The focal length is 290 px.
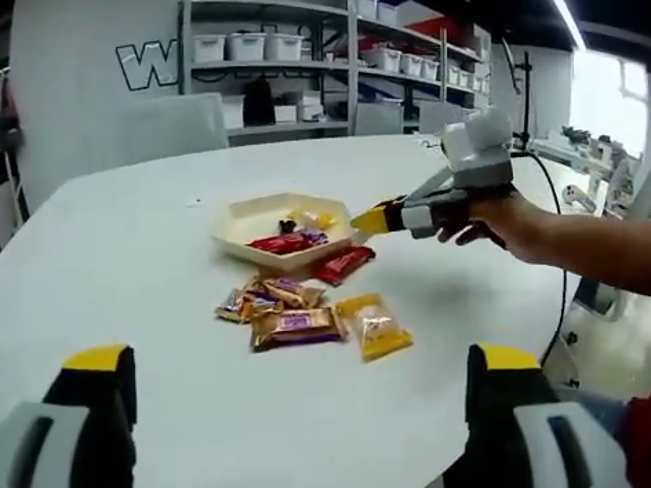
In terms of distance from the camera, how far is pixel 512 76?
4.627 feet

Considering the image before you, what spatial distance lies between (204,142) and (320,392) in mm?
1150

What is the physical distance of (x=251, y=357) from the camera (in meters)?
0.238

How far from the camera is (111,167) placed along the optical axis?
1.998 metres

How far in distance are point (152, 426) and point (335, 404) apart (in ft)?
0.471

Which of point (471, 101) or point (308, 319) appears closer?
point (308, 319)

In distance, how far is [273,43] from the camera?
1931mm

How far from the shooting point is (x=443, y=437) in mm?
169

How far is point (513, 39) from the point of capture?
347.0 cm

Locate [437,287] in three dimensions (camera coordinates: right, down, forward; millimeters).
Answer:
(139, 55, 337)

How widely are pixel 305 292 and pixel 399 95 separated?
349.8 cm

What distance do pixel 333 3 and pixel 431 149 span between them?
7.585ft

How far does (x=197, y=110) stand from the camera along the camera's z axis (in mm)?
1045

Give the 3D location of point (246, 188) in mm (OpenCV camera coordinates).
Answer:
(-184, -129, 651)

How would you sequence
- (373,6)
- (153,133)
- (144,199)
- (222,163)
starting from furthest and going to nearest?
(373,6)
(153,133)
(222,163)
(144,199)

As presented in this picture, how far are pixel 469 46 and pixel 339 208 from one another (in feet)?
16.068

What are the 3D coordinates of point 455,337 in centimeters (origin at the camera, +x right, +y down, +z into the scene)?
(13.2, 9.5, 26.2)

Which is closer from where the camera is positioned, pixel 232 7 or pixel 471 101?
pixel 232 7

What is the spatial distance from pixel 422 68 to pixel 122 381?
3.658 metres

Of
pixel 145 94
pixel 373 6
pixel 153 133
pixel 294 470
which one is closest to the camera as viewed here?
pixel 294 470

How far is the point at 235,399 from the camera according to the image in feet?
0.650

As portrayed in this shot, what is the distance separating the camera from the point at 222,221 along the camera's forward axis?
0.412 metres

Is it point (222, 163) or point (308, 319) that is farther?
point (222, 163)
